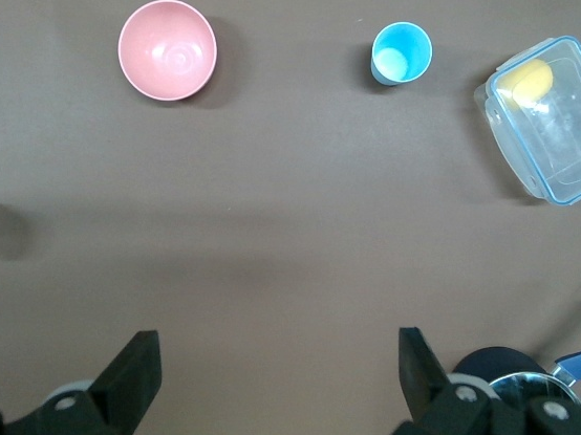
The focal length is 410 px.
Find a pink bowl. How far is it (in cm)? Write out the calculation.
Pixel: (166, 40)
Edges: (167, 0), (167, 100)
Size in the image = 100 - 0 = 100 px
Actual size ~ 13.3 cm
Depth = focal length * actual size / size in the image = 410 * 13.3 / 100 = 54.5 cm
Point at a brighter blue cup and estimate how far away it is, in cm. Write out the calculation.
Pixel: (402, 47)
Edges: (401, 22), (401, 83)
Size in the image = 83 - 22 = 61 px
Actual size ~ 8.8 cm
Depth = focal length * actual size / size in the image = 410 * 8.8 / 61 = 59.1 cm
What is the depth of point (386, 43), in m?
0.571
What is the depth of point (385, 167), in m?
0.605
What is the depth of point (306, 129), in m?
0.602
